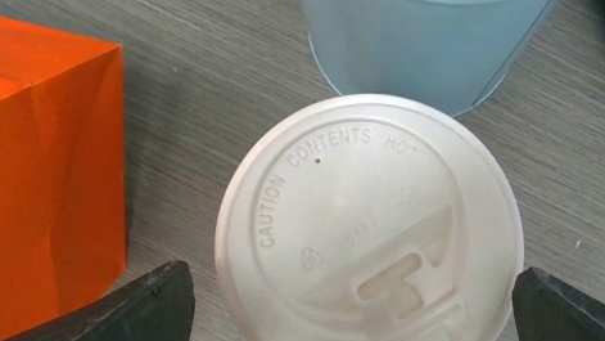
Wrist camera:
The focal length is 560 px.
left or right of the gripper, the orange paper bag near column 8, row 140?
=> The orange paper bag? left.
Tell me the distance from the viewpoint to the white sip lid near column 371, row 243.
=> I'd say 15.2 cm.
Along the gripper's pointing direction, would the orange paper bag lie beyond a 3 cm advance?
=> Yes
